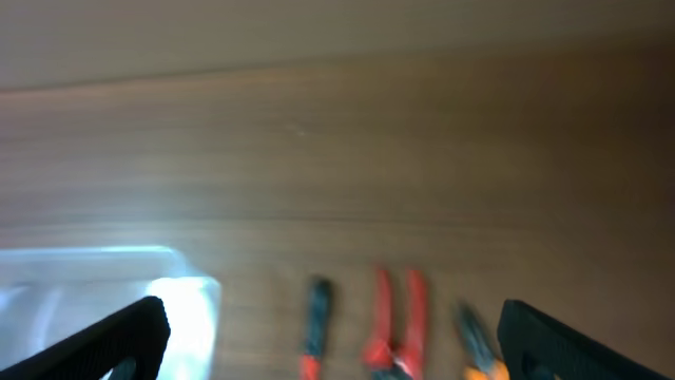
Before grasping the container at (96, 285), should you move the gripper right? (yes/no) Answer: no
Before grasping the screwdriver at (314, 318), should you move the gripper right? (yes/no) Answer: no
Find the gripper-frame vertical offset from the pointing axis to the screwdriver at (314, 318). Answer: down by 19.3 centimetres
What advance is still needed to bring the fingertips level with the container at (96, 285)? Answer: 23.9 centimetres
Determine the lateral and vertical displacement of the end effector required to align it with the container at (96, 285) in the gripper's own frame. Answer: left by 28.0 centimetres, down by 19.6 centimetres
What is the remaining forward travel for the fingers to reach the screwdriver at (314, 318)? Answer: 19.0 centimetres
